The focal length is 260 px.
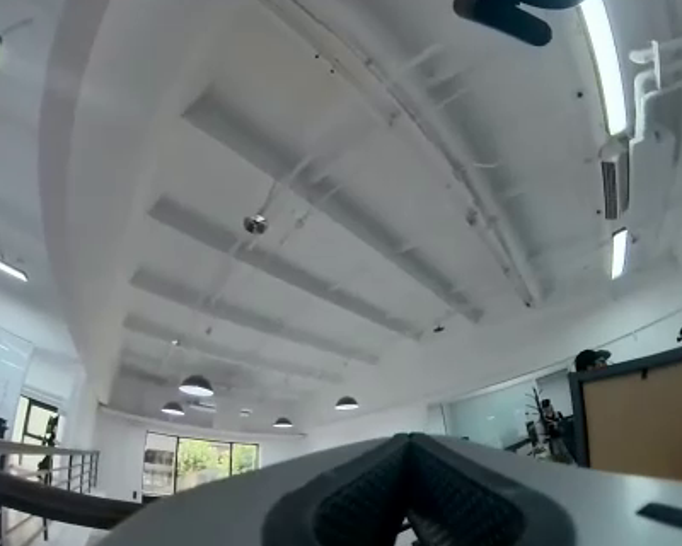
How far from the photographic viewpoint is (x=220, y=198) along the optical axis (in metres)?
3.018

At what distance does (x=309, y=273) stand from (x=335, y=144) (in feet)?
6.893

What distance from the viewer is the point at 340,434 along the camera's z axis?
612.6 centimetres

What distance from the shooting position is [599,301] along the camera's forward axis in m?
3.165

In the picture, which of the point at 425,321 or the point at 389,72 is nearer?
the point at 389,72

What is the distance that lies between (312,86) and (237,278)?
295.0 cm

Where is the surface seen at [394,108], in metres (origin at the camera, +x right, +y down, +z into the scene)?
(0.384, -1.375, 1.956)

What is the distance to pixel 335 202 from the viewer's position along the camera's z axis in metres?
2.951

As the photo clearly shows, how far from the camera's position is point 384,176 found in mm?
2655

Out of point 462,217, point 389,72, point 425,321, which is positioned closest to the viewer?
point 389,72

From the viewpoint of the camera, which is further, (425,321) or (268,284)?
(425,321)

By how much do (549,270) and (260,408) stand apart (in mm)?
7727

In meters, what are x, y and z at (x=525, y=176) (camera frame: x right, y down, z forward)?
(1.943, -1.130, 2.297)

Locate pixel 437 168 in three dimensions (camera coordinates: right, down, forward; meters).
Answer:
(0.881, -1.034, 2.299)

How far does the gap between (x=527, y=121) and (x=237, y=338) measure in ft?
18.989

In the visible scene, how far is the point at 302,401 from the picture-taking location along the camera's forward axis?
7.373 m

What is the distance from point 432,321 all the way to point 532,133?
4186mm

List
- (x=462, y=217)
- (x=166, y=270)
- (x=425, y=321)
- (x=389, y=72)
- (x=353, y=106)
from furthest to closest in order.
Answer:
1. (x=425, y=321)
2. (x=166, y=270)
3. (x=462, y=217)
4. (x=353, y=106)
5. (x=389, y=72)

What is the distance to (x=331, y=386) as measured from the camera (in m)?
7.005

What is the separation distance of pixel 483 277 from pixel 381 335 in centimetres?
265.4

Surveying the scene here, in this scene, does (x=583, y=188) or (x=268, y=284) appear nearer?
(x=583, y=188)

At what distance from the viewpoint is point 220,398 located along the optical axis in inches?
244.75

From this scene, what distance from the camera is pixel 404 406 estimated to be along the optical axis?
18.703 feet
